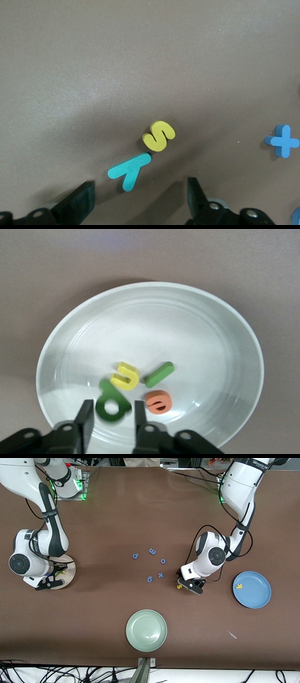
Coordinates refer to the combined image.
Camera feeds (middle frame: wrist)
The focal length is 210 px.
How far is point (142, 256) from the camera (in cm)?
16.5
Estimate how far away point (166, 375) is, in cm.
19.8
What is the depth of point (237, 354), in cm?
18.4
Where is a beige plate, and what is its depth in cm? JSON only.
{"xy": [208, 342], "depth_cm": 18.7}
